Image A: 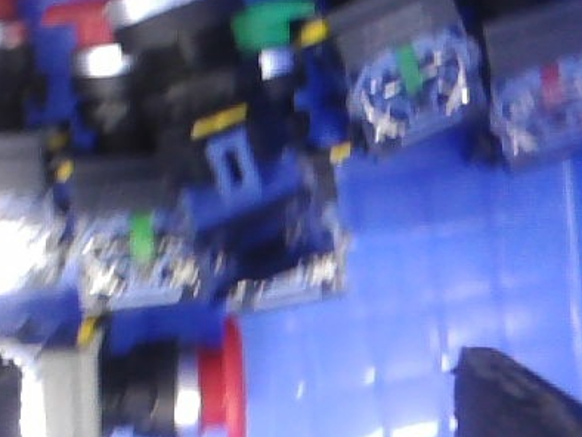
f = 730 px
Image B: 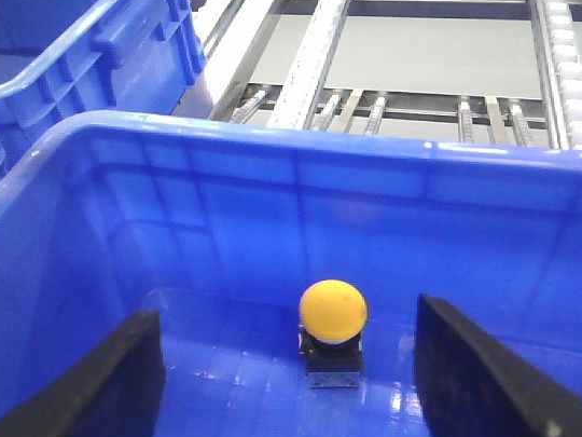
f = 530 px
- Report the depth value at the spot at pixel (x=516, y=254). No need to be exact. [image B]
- 287 mm
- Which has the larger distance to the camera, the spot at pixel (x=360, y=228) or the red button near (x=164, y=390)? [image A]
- the spot at pixel (x=360, y=228)
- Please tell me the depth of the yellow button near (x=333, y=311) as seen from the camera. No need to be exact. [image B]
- 293 mm
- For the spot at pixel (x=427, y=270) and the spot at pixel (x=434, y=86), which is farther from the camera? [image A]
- the spot at pixel (x=427, y=270)
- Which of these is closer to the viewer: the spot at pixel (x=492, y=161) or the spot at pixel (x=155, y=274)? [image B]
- the spot at pixel (x=492, y=161)
